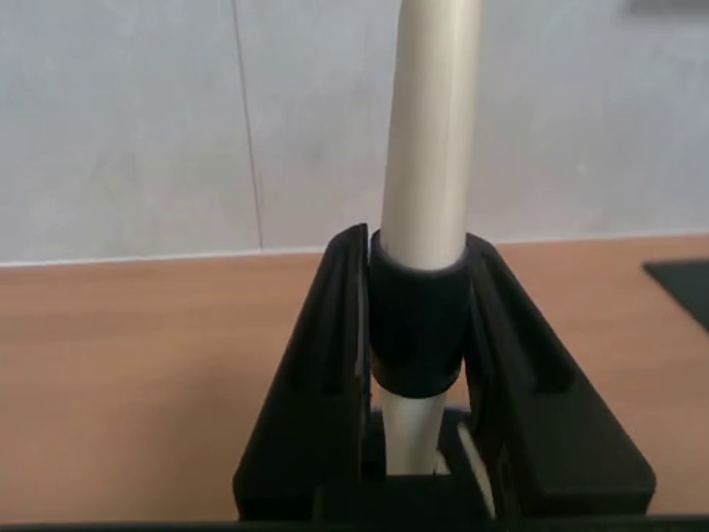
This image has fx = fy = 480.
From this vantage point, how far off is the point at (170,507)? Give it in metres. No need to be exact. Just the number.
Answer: 0.36
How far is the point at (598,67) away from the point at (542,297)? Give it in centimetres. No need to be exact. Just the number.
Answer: 31
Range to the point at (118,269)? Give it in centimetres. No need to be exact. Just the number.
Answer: 60
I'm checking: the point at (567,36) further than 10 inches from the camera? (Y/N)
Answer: Y
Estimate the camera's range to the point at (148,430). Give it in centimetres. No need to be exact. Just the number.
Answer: 41
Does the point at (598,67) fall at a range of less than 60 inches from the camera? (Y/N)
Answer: Y
